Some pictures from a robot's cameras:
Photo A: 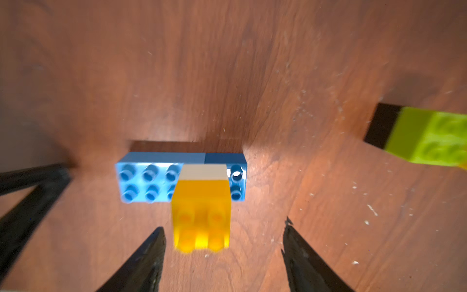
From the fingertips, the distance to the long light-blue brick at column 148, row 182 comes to 7 centimeters.
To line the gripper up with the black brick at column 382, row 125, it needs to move 12 centimeters to the right.
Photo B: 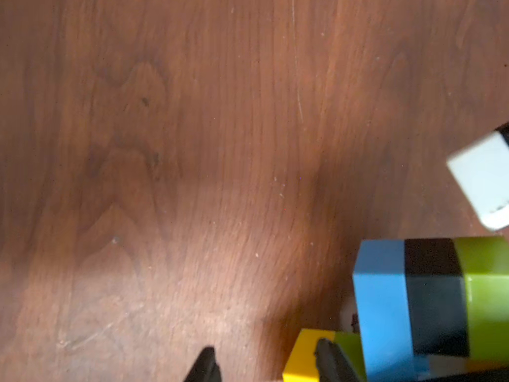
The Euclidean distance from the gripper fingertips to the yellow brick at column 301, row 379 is 6 centimeters.
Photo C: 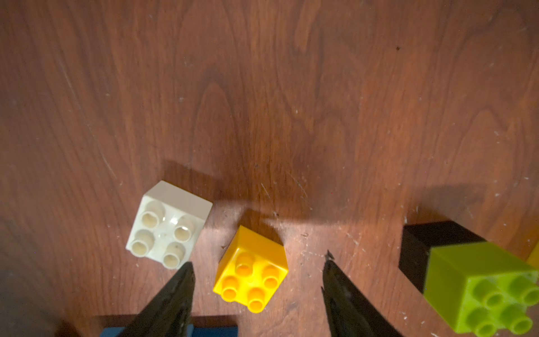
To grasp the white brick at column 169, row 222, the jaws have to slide left.
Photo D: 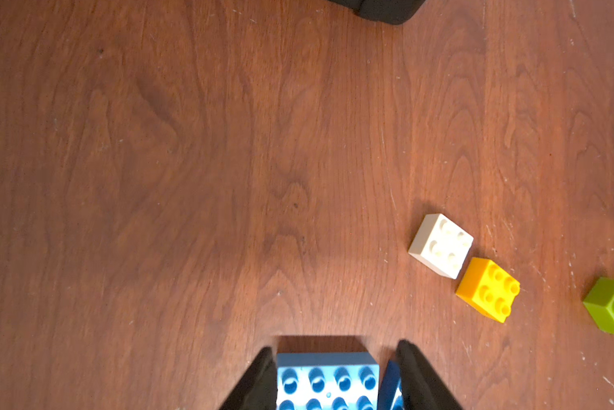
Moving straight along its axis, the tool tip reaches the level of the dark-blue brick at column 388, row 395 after 4 centimeters.
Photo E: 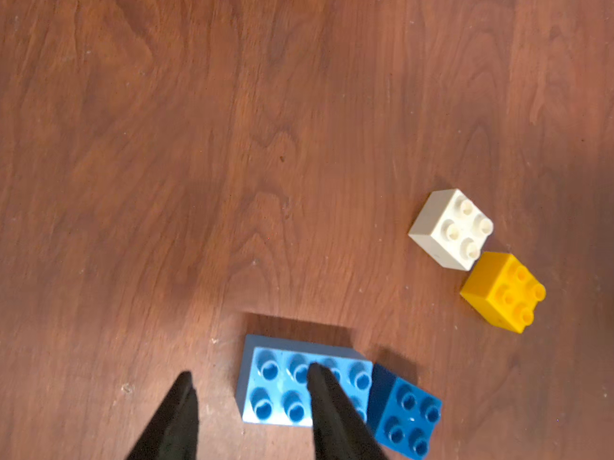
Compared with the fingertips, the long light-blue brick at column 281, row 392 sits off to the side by 1 centimeter to the right.
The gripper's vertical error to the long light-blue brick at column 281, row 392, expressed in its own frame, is 6 centimeters down.
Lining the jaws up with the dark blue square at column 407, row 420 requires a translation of 8 centimeters to the right and 8 centimeters down.
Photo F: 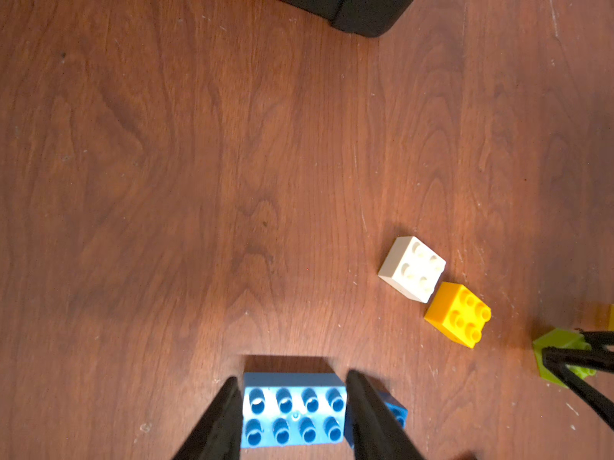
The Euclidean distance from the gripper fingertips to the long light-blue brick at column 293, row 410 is 7 centimeters.
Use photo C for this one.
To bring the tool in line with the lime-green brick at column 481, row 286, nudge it right.
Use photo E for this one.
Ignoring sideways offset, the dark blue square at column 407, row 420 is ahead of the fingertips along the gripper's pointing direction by 3 centimeters.
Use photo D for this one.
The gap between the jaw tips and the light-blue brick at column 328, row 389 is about 9 centimeters.
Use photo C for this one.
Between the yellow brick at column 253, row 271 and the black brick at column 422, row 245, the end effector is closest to the yellow brick.
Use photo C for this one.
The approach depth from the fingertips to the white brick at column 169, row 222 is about 1 centimeter.
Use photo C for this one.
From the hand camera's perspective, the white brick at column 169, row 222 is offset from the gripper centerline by 2 centimeters up.
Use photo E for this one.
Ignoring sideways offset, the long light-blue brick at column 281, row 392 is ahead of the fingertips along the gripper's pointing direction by 3 centimeters.
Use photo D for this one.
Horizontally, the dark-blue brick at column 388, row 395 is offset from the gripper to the right.
